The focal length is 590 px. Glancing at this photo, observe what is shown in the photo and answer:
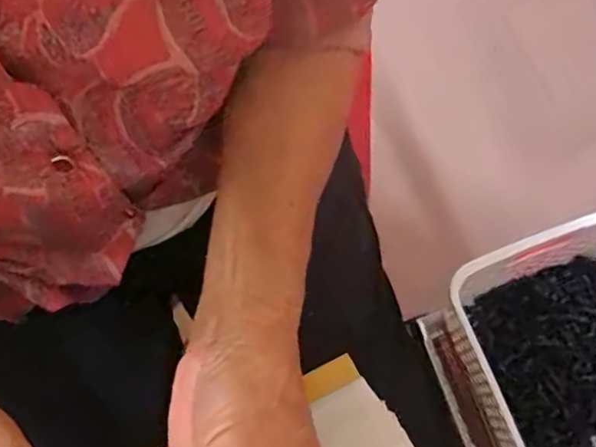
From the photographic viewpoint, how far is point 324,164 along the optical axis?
33.5cm

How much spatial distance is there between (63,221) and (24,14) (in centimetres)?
15.6

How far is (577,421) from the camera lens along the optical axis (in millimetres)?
560

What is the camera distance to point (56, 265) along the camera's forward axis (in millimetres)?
371

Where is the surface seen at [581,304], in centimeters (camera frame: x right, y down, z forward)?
(29.2, 8.6, 60.4)

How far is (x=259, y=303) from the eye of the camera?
0.276m

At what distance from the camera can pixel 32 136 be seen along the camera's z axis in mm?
293

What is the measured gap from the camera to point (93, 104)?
12.20 inches

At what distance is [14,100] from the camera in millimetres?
283

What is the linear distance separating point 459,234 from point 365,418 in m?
0.621

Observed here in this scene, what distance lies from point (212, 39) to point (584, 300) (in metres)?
0.495

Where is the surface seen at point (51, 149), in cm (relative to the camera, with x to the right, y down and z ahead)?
(-12.2, -3.5, 29.9)

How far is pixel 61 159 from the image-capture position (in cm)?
30.1

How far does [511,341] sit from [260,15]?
440 mm

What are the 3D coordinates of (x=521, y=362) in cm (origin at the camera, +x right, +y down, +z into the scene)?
(22.3, 14.0, 57.6)

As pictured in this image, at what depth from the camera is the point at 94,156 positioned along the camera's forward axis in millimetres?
311

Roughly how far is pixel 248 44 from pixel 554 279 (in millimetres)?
464

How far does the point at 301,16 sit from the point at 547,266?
41.8cm
